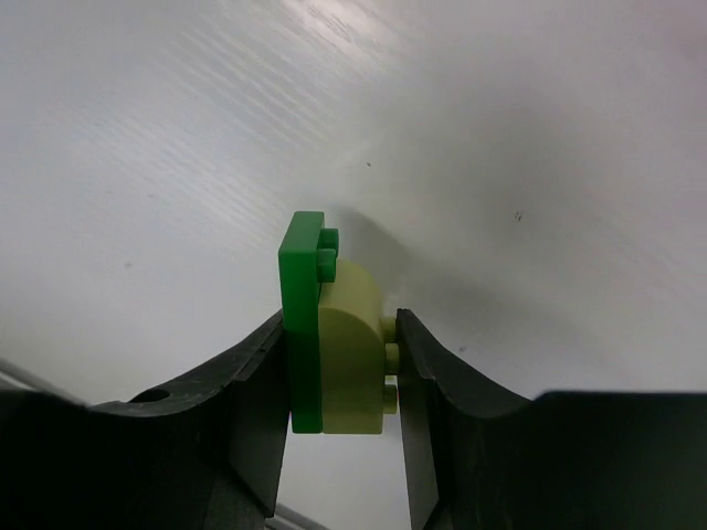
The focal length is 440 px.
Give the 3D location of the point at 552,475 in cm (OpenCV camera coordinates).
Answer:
(1.5, 1.6, 3.3)

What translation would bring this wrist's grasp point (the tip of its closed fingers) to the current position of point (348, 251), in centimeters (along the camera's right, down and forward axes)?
(0.0, -2.3, 2.8)

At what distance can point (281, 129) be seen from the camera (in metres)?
0.161

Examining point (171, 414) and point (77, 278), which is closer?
point (171, 414)

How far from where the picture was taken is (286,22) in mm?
147

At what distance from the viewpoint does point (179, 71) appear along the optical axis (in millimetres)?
155

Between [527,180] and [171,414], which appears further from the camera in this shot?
[527,180]

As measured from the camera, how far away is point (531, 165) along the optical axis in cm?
15.9

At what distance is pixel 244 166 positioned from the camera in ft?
0.547

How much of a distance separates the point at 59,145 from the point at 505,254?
0.596 feet

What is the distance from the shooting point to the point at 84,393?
0.715 feet

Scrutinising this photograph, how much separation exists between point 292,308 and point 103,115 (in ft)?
0.378

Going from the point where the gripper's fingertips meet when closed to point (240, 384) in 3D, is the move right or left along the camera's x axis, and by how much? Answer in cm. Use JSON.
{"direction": "left", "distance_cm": 1.7}

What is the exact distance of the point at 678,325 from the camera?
179mm

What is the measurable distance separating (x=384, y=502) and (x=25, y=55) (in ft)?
0.842

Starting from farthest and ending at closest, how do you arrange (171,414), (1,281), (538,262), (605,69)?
(1,281)
(538,262)
(605,69)
(171,414)

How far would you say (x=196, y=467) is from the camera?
0.060 m

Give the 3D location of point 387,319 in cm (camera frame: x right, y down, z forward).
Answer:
(0.7, 1.8, 13.6)

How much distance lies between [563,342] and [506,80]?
0.364 ft

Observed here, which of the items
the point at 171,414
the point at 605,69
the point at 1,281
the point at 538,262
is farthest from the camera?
the point at 1,281

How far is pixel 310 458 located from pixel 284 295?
14.3 centimetres

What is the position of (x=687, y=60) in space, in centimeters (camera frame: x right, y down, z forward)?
(10.8, -6.7, 14.2)

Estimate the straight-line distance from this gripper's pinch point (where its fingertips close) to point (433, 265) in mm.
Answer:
47

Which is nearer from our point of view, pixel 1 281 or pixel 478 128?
pixel 478 128

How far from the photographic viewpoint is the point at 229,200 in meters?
0.173

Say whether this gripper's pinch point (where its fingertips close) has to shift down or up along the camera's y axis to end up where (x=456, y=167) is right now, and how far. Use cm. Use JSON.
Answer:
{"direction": "up", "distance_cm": 5.4}

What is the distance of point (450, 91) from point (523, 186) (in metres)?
0.044
